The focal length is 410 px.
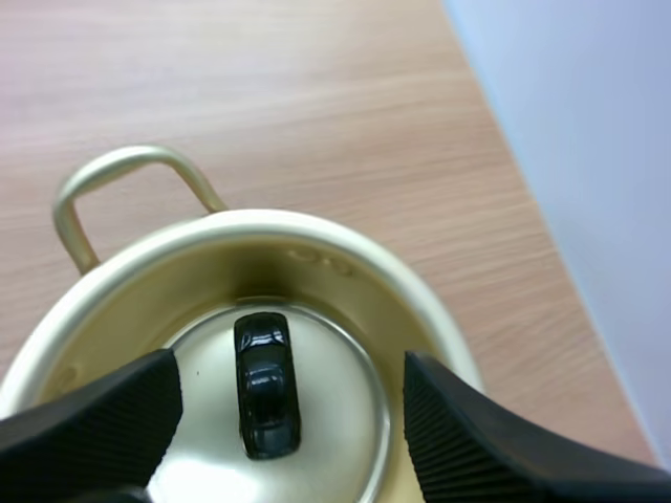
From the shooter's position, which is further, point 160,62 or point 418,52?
point 418,52

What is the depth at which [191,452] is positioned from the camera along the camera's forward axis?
188 mm

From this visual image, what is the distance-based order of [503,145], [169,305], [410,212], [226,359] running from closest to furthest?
[169,305]
[226,359]
[410,212]
[503,145]

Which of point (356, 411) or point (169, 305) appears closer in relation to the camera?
point (169, 305)

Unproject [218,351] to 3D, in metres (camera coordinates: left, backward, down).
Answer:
(0.060, -0.204, 0.048)

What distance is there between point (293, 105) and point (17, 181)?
16.4cm

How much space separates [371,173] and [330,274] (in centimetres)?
10.0

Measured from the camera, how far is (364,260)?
165 millimetres

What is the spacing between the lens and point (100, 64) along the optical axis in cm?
25.4

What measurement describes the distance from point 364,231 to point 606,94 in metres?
0.14

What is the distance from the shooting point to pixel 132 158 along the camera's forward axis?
0.771ft

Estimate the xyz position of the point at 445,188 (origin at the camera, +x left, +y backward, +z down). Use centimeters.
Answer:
(-6.9, -26.2, -4.4)

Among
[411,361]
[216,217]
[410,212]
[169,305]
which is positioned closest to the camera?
[411,361]

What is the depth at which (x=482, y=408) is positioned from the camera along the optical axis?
7.9 cm

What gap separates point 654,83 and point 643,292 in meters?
0.10

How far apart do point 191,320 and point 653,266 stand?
23.3 centimetres

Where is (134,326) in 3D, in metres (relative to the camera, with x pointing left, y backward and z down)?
(0.085, -0.168, 0.030)

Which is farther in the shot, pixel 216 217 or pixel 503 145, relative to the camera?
pixel 503 145

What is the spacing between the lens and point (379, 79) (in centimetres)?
28.6

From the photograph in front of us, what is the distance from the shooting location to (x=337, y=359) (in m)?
0.21

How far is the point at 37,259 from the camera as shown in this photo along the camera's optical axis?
20.9 centimetres

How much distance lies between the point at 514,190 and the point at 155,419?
0.25 metres

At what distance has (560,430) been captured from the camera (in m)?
0.22
